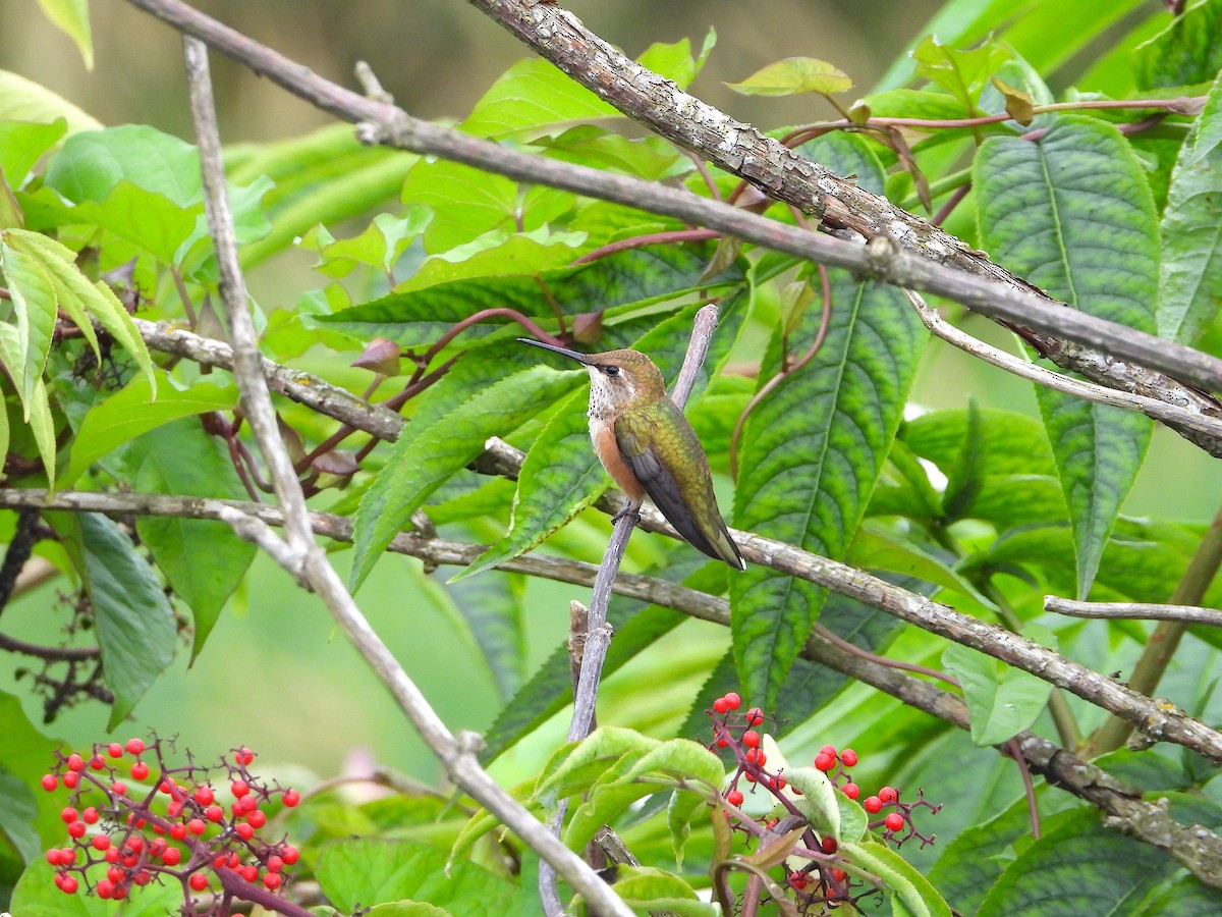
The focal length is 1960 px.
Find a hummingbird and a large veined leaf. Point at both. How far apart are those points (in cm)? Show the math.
Hummingbird: pixel (653, 447), depth ≈ 51.2 cm
Large veined leaf: pixel (1088, 268), depth ≈ 44.2 cm
Offset in the image plane ≈ 10.4 cm
Depth offset = 51.2 - 44.2 = 7.0 cm
Total distance = √(offset in the image plane² + depth offset²) = √(10.4² + 7.0²) = 12.5 cm
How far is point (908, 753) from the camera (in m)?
0.523
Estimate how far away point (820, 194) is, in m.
0.407
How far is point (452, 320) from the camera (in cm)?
47.2
